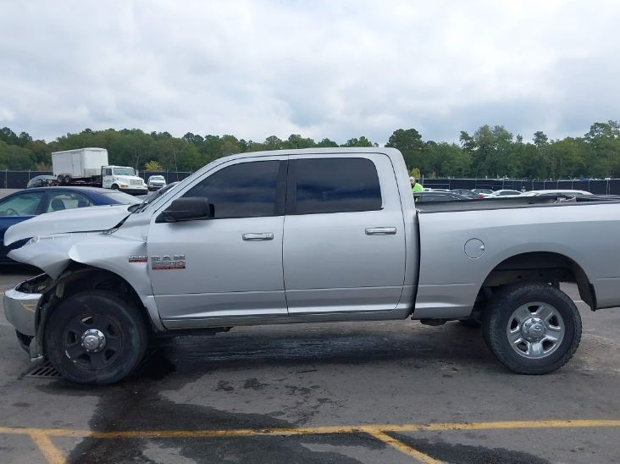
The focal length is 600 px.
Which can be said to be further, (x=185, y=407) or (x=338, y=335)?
(x=338, y=335)

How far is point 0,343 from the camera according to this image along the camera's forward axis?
6.65 meters

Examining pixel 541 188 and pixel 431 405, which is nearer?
pixel 431 405

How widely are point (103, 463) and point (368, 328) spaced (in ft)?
12.8

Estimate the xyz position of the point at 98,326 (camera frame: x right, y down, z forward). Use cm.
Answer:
(-183, 82, 521)

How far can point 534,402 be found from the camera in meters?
4.69

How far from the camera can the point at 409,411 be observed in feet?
15.0

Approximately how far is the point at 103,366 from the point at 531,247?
3859 millimetres

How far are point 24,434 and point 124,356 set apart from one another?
107 cm

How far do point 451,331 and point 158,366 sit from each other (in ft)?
11.0

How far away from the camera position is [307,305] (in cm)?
523

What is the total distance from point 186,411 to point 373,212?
7.38 feet

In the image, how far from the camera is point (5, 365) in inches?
233

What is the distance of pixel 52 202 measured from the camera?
10778 millimetres

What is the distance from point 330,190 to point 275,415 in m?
1.97

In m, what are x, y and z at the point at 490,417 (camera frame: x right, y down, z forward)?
(1.36, 1.39, 4.43)

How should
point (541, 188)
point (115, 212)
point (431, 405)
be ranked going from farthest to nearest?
point (541, 188)
point (115, 212)
point (431, 405)

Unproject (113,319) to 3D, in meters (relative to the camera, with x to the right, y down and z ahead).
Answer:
(-1.69, 0.76, 5.17)

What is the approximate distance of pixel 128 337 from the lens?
5175 millimetres

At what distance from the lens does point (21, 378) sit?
18.3ft

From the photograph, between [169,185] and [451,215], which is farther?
[169,185]

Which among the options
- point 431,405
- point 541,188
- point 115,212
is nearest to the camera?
point 431,405

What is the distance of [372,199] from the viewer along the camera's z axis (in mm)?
5256
